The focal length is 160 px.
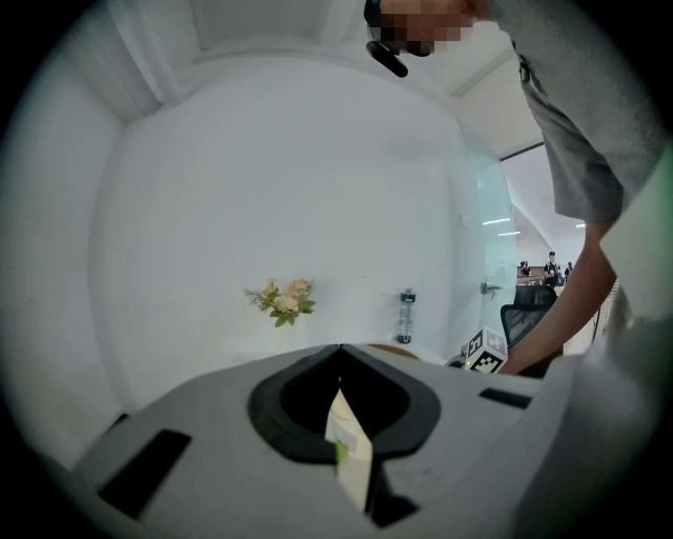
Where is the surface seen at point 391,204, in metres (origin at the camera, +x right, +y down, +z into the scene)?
(0.266, -0.306, 0.713)

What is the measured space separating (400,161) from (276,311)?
36.15 inches

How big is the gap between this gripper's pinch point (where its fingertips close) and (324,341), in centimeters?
59.4

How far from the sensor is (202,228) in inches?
20.13

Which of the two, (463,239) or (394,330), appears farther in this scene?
(463,239)

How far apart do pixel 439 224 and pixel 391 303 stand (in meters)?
0.529

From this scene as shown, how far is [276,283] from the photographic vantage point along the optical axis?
1.940 ft

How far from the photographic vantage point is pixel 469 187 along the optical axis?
886 mm

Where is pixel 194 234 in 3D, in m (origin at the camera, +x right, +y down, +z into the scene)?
(-0.570, -0.136, 0.502)

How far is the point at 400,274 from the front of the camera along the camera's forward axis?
727mm

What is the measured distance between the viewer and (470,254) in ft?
2.866

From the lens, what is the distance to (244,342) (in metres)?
0.558

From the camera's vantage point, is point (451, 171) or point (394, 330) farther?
point (451, 171)

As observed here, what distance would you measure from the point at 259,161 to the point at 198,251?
1.460 ft

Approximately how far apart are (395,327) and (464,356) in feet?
1.474

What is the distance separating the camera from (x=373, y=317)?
2.284ft

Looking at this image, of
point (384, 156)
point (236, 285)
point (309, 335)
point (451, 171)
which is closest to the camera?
point (236, 285)

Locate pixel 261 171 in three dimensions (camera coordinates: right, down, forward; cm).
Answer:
(-31.2, -40.4, 56.3)

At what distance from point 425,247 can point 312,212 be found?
0.593 metres

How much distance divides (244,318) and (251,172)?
598 mm

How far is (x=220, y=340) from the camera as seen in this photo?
532mm

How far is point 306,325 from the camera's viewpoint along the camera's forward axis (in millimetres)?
622

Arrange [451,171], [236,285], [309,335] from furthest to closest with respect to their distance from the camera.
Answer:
[451,171] > [309,335] > [236,285]

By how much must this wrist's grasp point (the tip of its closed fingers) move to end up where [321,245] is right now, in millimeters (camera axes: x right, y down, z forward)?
(-70, -144, 524)

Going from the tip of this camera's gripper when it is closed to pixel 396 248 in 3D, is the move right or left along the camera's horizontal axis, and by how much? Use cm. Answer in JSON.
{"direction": "right", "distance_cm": 27.8}

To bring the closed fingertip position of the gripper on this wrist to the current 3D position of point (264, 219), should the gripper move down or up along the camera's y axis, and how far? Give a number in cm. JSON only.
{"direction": "up", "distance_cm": 24.4}

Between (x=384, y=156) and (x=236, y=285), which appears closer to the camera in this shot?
(x=236, y=285)
